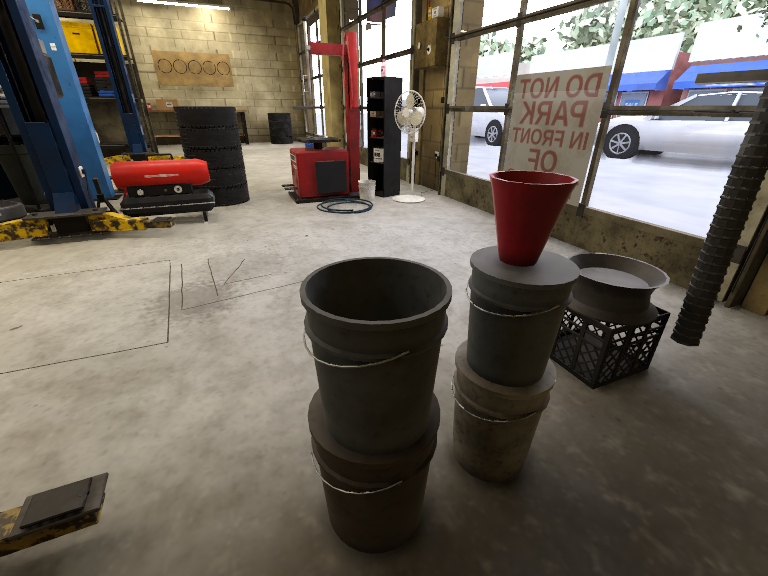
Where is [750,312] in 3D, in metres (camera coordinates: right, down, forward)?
(2.016, 0.135, 2.003)

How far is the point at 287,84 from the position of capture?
10.997 m

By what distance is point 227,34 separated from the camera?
9.959 metres

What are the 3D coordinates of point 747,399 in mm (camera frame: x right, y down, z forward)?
(1398, 429, 1400)

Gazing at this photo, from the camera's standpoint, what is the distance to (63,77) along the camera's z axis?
3.748 meters

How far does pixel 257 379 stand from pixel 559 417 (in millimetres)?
1165

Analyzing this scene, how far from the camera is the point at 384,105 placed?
4039 millimetres

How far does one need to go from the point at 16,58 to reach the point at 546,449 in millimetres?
4110

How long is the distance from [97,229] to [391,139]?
3037mm

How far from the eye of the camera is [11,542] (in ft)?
2.729

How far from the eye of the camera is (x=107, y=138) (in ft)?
23.813

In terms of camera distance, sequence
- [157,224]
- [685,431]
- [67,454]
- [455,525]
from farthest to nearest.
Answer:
[157,224], [685,431], [67,454], [455,525]

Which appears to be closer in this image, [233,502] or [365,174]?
[233,502]

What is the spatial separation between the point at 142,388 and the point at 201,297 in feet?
2.538

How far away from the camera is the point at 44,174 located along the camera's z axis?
2.892 m

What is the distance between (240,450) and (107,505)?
356mm

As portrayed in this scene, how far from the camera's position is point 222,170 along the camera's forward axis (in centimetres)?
387.2

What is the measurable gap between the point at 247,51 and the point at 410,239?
1039.0 cm

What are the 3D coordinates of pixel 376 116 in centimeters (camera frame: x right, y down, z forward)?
(-8.7, -198.7, 421.8)

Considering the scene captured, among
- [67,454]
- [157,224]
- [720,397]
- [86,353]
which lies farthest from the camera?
[157,224]

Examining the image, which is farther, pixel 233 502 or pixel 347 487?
pixel 233 502

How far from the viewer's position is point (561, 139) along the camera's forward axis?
2.827 metres

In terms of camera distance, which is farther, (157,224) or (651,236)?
(157,224)
